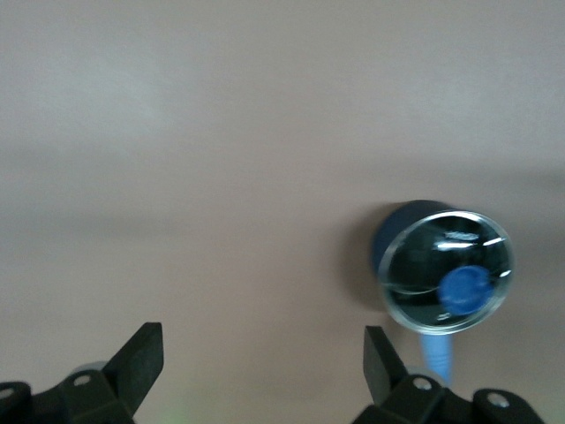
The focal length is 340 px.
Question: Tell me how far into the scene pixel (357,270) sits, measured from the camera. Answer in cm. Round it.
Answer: 53

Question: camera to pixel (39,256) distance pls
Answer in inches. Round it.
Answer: 20

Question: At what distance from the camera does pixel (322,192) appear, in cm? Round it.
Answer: 50

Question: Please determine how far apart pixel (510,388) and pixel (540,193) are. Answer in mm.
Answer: 342

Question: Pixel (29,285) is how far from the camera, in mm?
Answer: 519

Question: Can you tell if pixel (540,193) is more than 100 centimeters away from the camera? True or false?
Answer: False.

